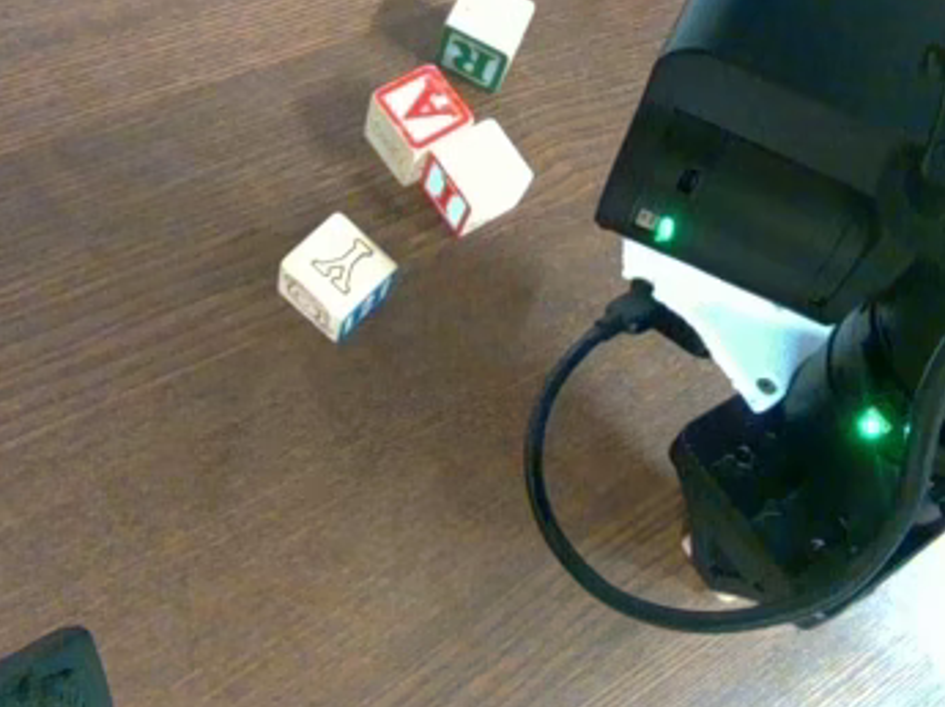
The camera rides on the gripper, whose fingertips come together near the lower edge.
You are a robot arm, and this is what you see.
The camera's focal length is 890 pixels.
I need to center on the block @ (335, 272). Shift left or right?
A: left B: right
A: left

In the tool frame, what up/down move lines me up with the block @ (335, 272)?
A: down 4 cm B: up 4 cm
A: down 4 cm

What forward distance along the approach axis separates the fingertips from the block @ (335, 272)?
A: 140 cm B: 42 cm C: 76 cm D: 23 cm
D: 23 cm

